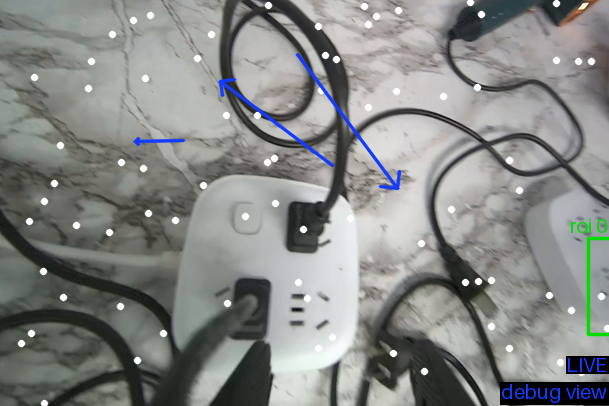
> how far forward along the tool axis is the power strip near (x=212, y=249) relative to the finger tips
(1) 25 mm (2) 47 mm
2
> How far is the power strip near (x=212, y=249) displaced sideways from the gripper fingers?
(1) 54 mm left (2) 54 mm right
1
